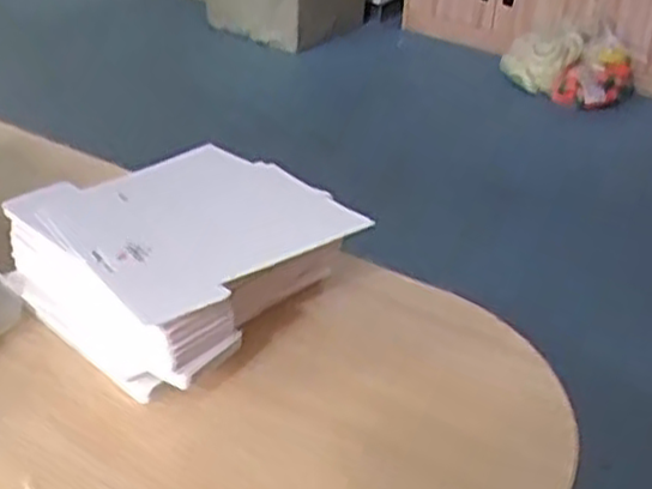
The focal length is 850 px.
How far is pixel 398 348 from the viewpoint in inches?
22.62

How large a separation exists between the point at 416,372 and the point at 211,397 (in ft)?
0.44

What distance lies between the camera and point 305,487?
1.585ft

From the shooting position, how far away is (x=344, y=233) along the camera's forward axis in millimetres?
600

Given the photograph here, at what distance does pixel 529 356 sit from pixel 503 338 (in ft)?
0.07

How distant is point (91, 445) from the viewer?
50.1 cm

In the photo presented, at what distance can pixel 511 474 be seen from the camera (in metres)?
0.50

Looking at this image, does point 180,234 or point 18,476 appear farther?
point 180,234

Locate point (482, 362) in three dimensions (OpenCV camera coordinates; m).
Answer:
(0.105, 0.079, 0.567)

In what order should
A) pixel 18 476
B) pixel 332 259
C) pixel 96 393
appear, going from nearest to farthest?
1. pixel 18 476
2. pixel 96 393
3. pixel 332 259

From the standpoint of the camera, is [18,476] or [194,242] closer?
[18,476]

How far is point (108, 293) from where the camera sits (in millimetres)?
516

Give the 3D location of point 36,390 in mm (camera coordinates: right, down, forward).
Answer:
(-183, 92, 540)

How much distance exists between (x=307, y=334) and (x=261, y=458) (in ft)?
0.37

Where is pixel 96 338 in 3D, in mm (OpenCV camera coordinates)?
(-145, 59, 539)

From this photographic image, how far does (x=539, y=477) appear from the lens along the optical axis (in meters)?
0.49

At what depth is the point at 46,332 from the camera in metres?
0.58

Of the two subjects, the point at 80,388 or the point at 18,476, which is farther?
the point at 80,388

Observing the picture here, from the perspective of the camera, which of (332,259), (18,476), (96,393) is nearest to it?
(18,476)

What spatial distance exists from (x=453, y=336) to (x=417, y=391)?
64 millimetres

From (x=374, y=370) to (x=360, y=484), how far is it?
0.294ft

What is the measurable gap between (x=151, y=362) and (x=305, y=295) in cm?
14.2

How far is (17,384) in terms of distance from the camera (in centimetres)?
54.4
